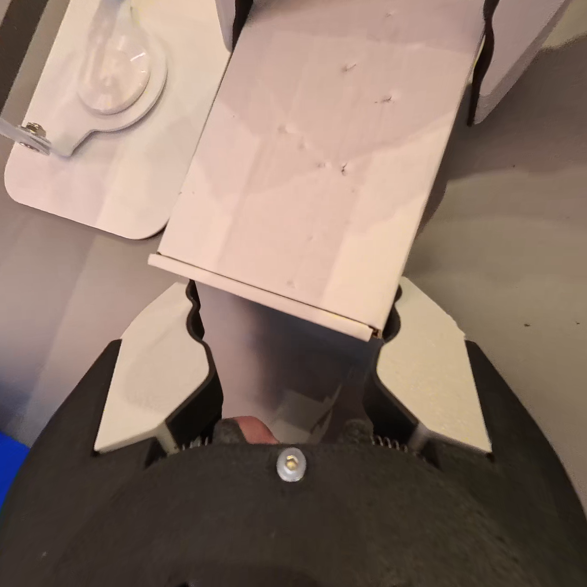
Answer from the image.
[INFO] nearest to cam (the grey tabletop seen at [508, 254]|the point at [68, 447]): The point at [68, 447].
